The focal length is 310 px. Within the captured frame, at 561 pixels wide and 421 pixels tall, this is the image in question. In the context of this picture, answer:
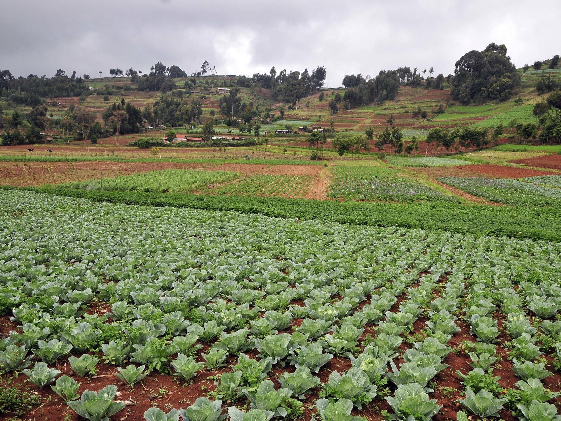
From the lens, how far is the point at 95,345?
18.4ft

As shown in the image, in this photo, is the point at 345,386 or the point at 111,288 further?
the point at 111,288

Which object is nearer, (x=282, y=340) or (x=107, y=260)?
(x=282, y=340)

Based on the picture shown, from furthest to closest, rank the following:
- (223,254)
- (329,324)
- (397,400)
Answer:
(223,254)
(329,324)
(397,400)

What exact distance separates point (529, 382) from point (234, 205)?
1852 cm

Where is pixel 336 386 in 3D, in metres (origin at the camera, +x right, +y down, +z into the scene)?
(0.80, 2.52, 4.45)

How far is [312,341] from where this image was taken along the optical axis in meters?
5.75

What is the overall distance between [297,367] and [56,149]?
90.5 m

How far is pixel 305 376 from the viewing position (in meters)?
4.51

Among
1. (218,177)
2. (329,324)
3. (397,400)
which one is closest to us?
(397,400)

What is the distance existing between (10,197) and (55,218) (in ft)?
30.9

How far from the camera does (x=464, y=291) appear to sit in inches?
346

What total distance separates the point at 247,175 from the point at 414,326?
38.9 meters

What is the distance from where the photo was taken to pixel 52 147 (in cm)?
7907

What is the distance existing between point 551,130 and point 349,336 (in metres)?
94.0

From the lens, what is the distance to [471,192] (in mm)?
33607

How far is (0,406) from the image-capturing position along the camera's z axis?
4.09 m

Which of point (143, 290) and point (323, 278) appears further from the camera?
point (323, 278)

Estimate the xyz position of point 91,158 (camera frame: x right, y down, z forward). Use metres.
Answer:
(-35.31, -9.73, 58.32)

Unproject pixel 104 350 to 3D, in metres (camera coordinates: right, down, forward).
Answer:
(-2.90, 2.31, 5.15)

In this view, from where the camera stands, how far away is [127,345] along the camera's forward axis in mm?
5687

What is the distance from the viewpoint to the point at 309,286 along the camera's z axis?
809 centimetres

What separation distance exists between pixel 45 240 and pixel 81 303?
528cm
